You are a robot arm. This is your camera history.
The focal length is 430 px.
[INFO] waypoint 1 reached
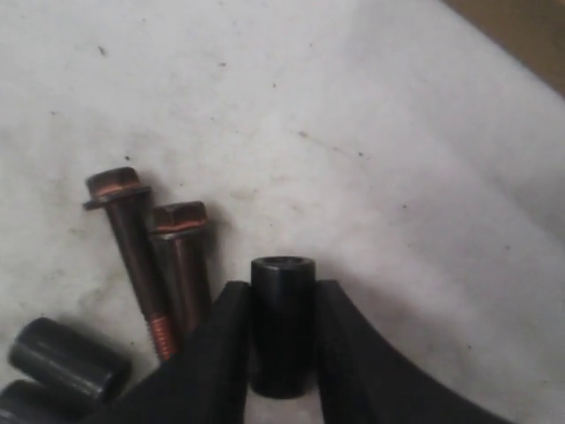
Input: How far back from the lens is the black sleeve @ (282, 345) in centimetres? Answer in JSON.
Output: {"estimate_cm": 10.9}
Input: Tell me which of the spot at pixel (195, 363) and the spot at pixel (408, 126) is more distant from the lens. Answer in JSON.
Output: {"estimate": "spot at pixel (408, 126)"}
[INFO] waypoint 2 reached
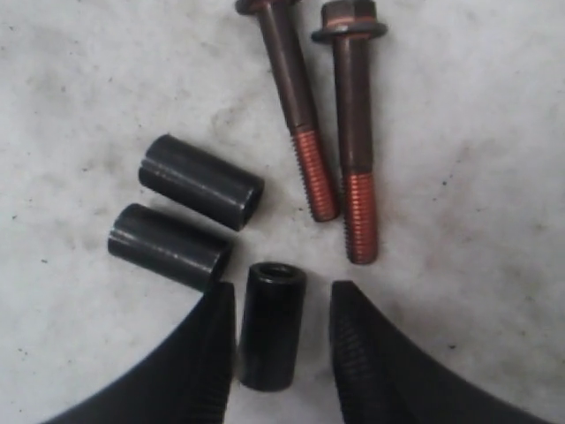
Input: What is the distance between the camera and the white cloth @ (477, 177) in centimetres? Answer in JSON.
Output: {"estimate_cm": 12.4}
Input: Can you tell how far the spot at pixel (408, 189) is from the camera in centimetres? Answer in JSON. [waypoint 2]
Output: {"estimate_cm": 12.8}
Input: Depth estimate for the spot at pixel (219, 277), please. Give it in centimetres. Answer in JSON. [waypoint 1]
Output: {"estimate_cm": 14.2}
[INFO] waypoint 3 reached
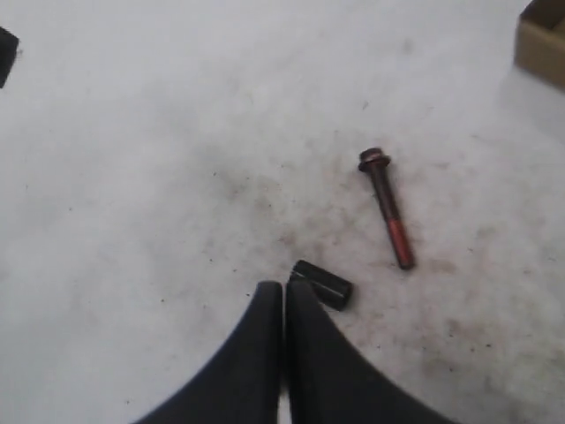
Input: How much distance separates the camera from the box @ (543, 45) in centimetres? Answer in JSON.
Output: {"estimate_cm": 23.9}
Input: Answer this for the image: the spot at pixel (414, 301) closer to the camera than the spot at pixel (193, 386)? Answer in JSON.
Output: {"estimate": false}
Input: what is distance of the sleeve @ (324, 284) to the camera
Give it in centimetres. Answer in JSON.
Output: {"estimate_cm": 25.6}
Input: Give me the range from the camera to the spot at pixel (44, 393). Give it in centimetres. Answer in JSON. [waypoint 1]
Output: {"estimate_cm": 14.9}
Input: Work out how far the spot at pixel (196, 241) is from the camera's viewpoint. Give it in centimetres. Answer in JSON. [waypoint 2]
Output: {"estimate_cm": 12.9}
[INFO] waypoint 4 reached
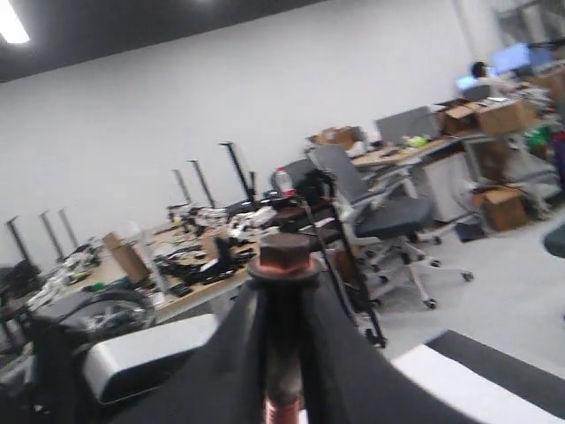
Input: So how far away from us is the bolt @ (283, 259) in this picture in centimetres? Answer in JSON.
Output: {"estimate_cm": 11.2}
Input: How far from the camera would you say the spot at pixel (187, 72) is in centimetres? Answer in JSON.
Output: {"estimate_cm": 468.5}
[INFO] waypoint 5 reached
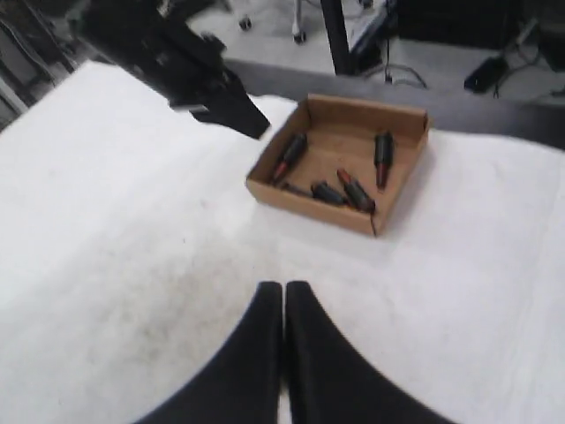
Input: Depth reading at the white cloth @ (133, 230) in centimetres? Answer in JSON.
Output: {"estimate_cm": 53.1}
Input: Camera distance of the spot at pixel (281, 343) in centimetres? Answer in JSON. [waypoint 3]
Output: {"estimate_cm": 9.7}
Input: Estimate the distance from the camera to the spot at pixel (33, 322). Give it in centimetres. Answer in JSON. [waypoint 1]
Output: {"estimate_cm": 14.5}
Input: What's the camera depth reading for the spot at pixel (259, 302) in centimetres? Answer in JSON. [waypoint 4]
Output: {"estimate_cm": 10.2}
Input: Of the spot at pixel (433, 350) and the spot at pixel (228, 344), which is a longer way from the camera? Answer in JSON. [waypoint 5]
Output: {"estimate": "spot at pixel (433, 350)"}
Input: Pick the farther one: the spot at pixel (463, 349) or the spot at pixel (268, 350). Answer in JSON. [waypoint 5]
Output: {"estimate": "spot at pixel (463, 349)"}
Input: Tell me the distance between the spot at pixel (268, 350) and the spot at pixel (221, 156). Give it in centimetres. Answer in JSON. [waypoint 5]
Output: {"estimate_cm": 50.5}
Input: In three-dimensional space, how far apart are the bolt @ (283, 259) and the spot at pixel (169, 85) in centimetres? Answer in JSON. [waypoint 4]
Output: {"estimate_cm": 482.5}
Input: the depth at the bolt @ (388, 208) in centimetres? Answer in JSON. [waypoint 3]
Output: {"estimate_cm": 26.7}
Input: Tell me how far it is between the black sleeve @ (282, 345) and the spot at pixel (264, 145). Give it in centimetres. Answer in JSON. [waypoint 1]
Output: {"estimate_cm": 6.1}
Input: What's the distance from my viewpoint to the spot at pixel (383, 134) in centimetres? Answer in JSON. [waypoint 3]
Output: {"estimate_cm": 29.6}
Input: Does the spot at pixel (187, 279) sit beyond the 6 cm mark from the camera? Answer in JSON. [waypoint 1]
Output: {"estimate": true}
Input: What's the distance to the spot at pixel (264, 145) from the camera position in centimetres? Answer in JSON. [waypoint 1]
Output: {"estimate_cm": 13.8}
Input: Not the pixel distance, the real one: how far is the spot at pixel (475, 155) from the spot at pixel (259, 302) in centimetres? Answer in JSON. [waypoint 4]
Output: {"estimate_cm": 390.3}
